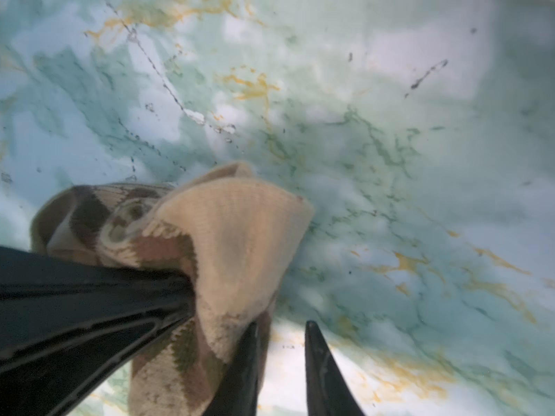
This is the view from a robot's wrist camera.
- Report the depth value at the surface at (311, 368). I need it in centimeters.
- Maybe 7.3 cm.
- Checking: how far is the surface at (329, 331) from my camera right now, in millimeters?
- The surface at (329, 331) sits about 107 mm away.
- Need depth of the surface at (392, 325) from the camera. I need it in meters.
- 0.098 m, roughly.
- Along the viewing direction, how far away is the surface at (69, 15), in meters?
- It's about 0.108 m away.
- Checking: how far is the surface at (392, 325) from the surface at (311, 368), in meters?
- About 0.045 m apart.
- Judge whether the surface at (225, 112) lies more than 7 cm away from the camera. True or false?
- true
